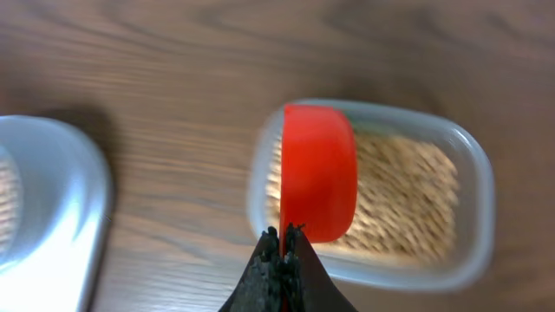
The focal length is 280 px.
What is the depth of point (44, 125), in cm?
23.9
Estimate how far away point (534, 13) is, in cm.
29.2
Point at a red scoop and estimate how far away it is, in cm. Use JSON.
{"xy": [316, 169], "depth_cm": 10.6}
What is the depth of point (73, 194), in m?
0.23
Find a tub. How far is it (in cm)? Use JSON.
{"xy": [475, 187], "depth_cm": 19.6}
